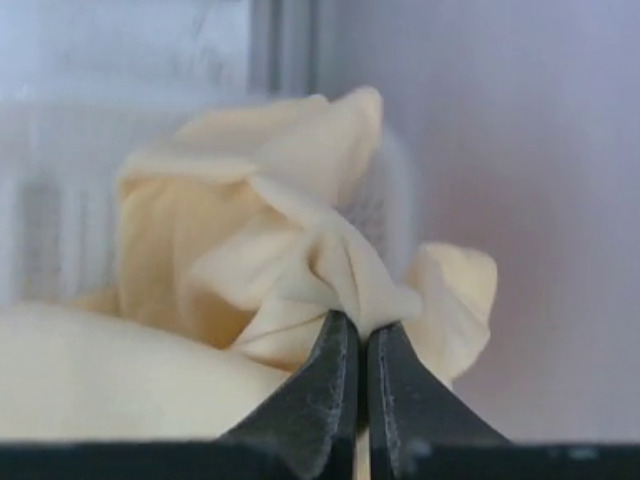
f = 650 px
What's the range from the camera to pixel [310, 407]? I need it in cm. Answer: Pixel [310, 407] appears at a camera distance of 9.0cm.
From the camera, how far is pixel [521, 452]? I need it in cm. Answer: Relative to the camera, pixel [521, 452] sits at a depth of 3.3cm.
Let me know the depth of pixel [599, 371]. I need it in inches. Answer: From the lens, pixel [599, 371] is about 9.9in away.
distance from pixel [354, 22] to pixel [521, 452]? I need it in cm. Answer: The actual distance between pixel [354, 22] and pixel [521, 452] is close to 46.0cm.
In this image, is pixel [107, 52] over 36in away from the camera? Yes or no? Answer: No
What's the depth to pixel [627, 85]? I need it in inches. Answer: The distance from the camera to pixel [627, 85] is 9.1in.
